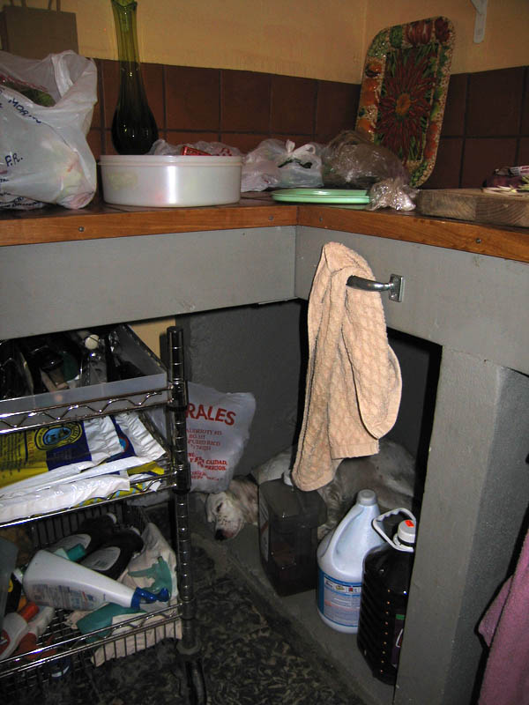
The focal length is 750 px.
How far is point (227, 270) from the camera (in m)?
1.357
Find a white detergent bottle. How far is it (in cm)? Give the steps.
Location: (78, 585)
Endpoints: (24, 575), (165, 601)
Apparent span = √((165 − 24)² + (601 − 575)²) = 143 px
True span ≈ 28.9 cm
Distance = focal length × true span ÷ apparent span = 750 × 28.9 ÷ 143 = 151.6 cm
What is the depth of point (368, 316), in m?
1.230
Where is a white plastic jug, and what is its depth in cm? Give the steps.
Location: (346, 564)
Endpoints: (332, 627), (364, 490)
Apparent span = √((364 − 332)² + (627 − 490)²) = 141 px
True span ≈ 30.0 cm
Distance = focal length × true span ÷ apparent span = 750 × 30.0 ÷ 141 = 159.6 cm
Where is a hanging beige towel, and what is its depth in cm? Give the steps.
Location: (345, 371)
Endpoints: (325, 484), (352, 251)
Apparent span = √((352 − 325)² + (484 − 251)²) = 235 px
True span ≈ 40.5 cm
Distance = focal length × true span ÷ apparent span = 750 × 40.5 ÷ 235 = 129.3 cm
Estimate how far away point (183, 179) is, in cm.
133.1
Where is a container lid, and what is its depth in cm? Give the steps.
Location: (167, 159)
Endpoints: (100, 159), (242, 161)
Apparent span = √((242 − 100)² + (161 − 159)²) = 142 px
True span ≈ 25.1 cm
Distance = focal length × true span ÷ apparent span = 750 × 25.1 ÷ 142 = 132.6 cm
